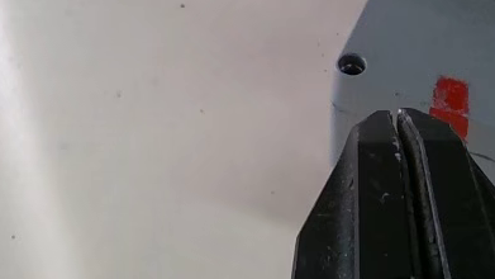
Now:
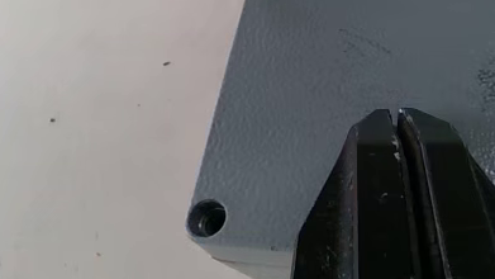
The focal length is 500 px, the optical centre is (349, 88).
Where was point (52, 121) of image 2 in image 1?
[182, 6]
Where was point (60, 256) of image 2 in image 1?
[167, 104]
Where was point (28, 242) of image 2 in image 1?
[143, 88]
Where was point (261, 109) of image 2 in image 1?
[400, 9]
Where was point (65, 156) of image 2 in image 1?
[186, 35]
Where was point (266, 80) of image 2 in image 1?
out of view
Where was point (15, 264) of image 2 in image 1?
[129, 100]
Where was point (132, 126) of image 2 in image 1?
[245, 29]
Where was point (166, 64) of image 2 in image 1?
out of view
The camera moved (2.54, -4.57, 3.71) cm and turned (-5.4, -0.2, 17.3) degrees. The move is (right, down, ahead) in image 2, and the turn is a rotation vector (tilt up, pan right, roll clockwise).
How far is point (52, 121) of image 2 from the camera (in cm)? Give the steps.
Same point in image 1: (182, 6)
Lens distortion: small
Without the rotation = (182, 6) rotated by (5.4, 0.2, -17.3) degrees = (157, 12)
Disparity in y = 12 − 121 = -109 px
Pixels from centre = 12 − 88 = -76 px
Depth = (focal length × move down − pixels from centre × move ahead) ÷ disparity = (500 × (-4.57) − (-76) × 3.71) ÷ (-109) = (-2285 − (-281.96)) ÷ (-109) = -2003.04 ÷ (-109) = 18.4 cm
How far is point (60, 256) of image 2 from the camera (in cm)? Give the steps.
Same point in image 1: (167, 104)
Lens distortion: too large to triangulate
Depth ≈ 16.1 cm
